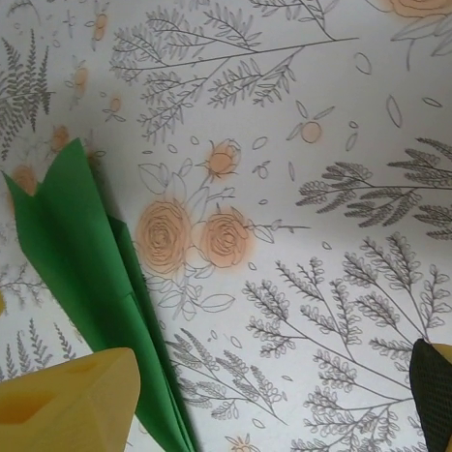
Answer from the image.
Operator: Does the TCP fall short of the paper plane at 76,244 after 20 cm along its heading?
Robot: no
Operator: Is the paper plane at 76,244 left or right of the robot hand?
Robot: left
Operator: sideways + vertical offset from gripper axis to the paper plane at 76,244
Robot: left: 11.7 cm and down: 3.6 cm
